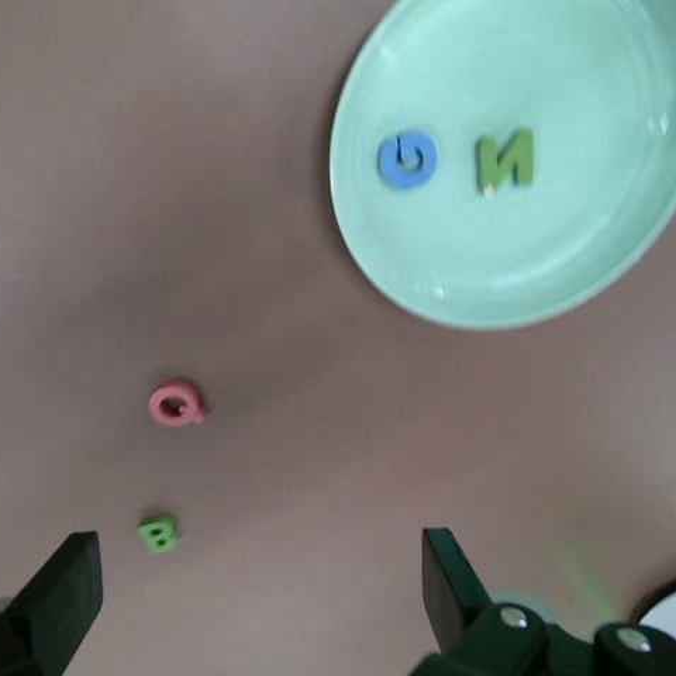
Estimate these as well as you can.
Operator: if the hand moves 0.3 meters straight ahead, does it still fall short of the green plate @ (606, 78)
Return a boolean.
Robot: false
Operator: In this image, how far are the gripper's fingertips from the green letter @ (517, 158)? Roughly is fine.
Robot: 0.25 meters
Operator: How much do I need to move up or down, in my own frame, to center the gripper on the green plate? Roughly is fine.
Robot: up 0.18 meters
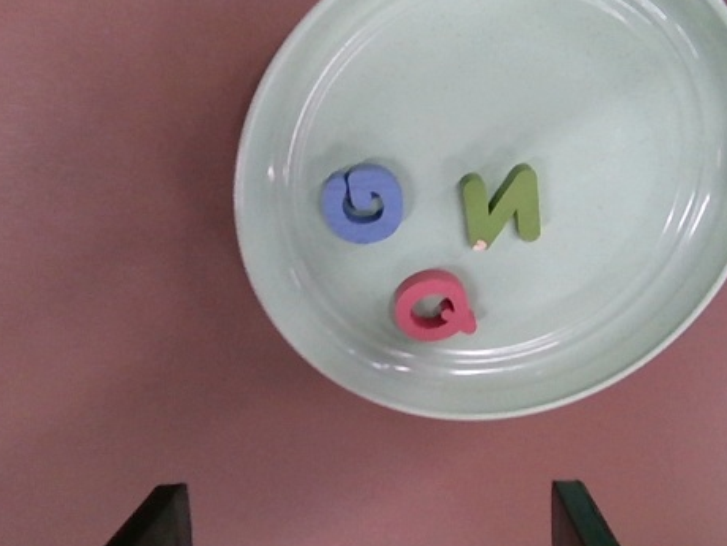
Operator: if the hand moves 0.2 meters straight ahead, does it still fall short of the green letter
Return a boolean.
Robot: false
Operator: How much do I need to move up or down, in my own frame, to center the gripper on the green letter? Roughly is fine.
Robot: up 0.08 meters
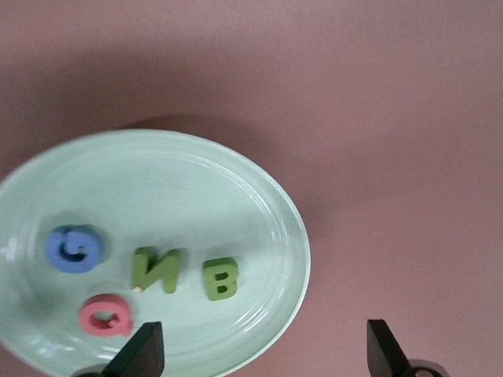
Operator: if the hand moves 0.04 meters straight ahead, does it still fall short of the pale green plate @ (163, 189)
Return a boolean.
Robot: true
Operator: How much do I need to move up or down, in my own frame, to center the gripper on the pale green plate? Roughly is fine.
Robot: up 0.06 meters
